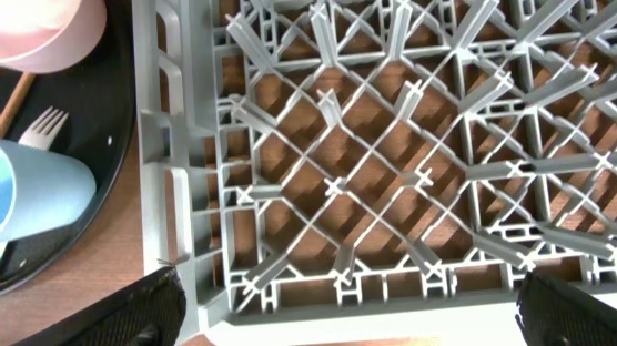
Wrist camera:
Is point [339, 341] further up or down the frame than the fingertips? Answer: Point [339, 341] is further down in the frame.
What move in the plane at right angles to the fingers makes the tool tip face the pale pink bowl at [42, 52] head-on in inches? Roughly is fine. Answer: Left by 9 inches; up by 1 inch.
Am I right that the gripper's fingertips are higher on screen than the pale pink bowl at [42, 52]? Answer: No.
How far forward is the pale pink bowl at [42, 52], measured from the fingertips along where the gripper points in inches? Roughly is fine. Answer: Around 8 inches.
